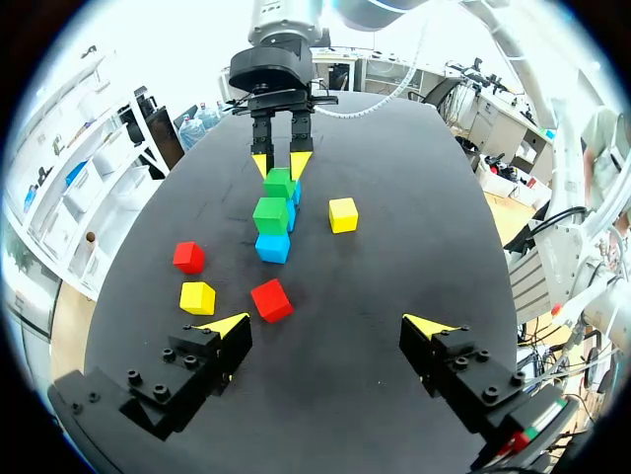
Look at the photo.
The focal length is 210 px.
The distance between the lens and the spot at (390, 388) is sixteen centimetres.
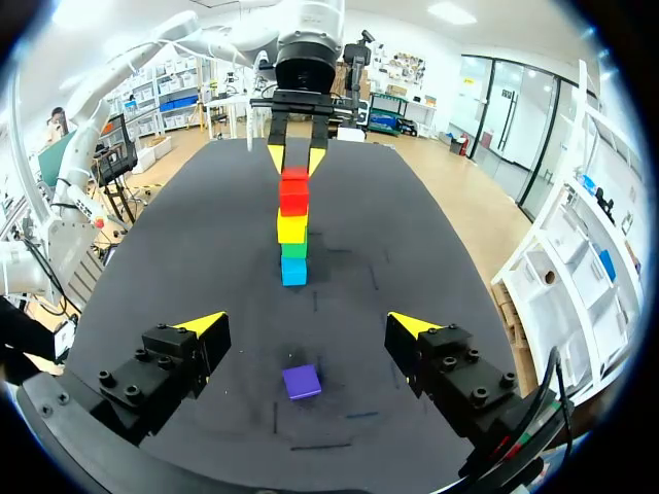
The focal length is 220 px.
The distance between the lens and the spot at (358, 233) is thirty-seven centimetres.
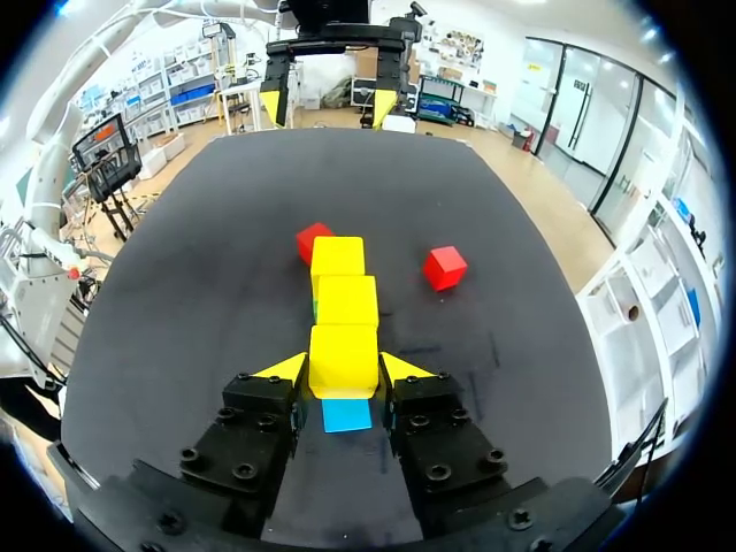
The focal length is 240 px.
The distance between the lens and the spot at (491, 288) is twenty-four centimetres.
